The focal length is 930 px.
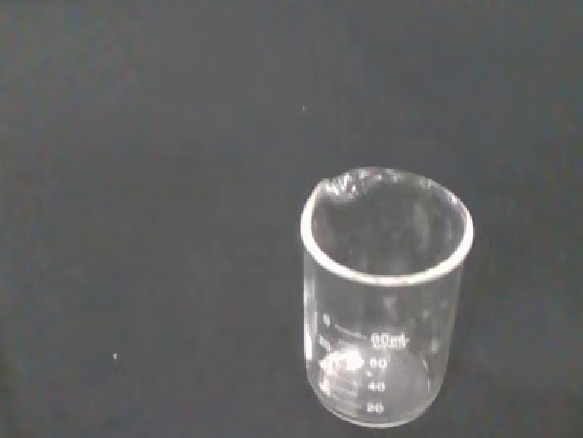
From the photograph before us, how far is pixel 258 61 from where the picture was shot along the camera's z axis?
0.493 meters

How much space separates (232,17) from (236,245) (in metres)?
0.182

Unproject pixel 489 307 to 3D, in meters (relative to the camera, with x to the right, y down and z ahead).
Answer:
(0.077, 0.035, 0.364)

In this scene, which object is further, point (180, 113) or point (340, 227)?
point (180, 113)

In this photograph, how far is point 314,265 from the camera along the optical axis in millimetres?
284

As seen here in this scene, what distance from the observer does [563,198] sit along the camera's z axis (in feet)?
1.352

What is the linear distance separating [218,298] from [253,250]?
0.031 meters

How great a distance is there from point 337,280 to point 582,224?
164 mm

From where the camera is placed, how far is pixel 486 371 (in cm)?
34.1

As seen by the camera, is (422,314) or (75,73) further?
(75,73)

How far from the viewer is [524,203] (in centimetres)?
41.0

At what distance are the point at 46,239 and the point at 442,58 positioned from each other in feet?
0.744

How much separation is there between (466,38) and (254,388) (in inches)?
10.08

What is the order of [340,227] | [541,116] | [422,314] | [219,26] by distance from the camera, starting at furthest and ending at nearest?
[219,26]
[541,116]
[340,227]
[422,314]

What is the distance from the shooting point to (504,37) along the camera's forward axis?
507 millimetres

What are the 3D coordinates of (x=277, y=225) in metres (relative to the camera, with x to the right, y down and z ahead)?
(-0.006, 0.003, 0.400)

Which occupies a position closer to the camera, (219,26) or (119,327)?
(119,327)

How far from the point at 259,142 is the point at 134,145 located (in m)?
0.059

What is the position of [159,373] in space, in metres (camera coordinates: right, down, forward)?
(-0.049, 0.057, 0.341)

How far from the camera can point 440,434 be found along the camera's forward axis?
0.321 metres

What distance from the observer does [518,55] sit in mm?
494

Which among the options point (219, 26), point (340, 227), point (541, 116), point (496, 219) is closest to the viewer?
point (340, 227)

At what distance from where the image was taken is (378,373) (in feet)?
0.988
